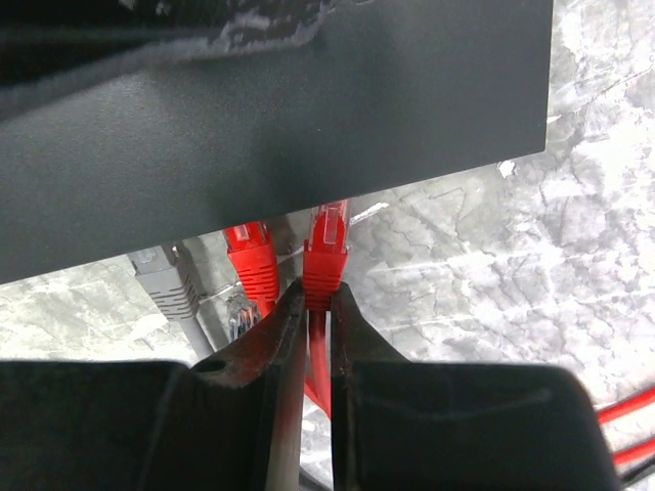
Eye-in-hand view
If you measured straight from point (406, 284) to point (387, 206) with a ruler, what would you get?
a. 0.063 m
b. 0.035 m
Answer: b.
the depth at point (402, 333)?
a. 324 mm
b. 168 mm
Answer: b.
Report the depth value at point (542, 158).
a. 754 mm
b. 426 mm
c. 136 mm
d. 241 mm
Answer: c.
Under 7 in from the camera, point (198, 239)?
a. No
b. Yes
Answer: b.
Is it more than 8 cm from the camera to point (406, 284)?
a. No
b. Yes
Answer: b.
